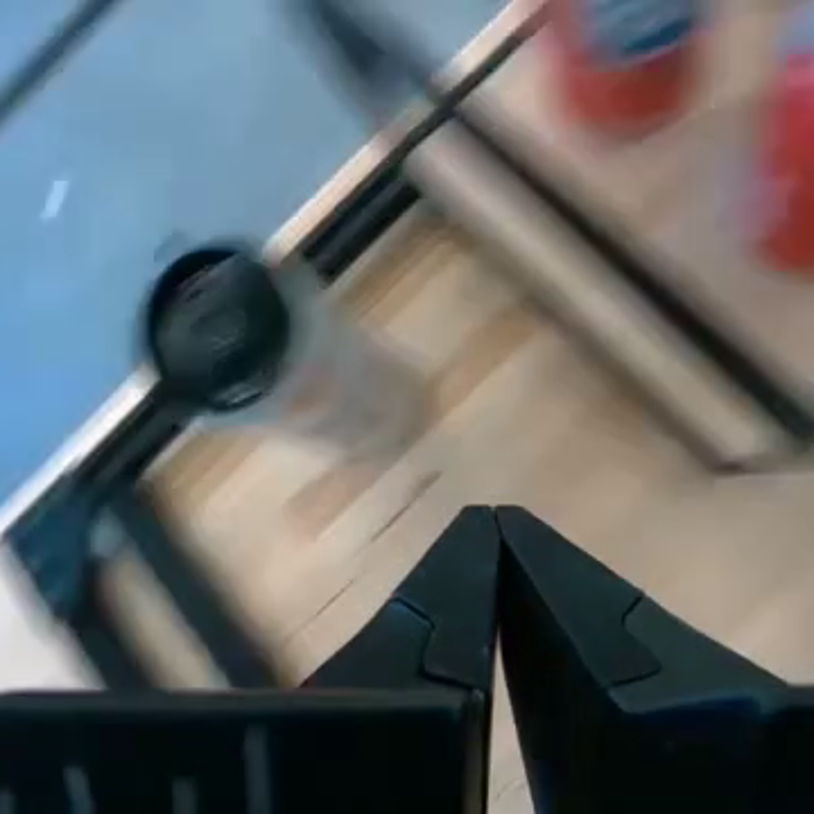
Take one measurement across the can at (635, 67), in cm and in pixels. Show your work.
Real span ≈ 5.5 cm
Edge pixels: (555, 67), (695, 67)
Apparent span = 695 − 555 = 140 px
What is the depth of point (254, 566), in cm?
36.7
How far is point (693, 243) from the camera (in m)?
0.298
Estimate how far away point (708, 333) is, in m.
0.291
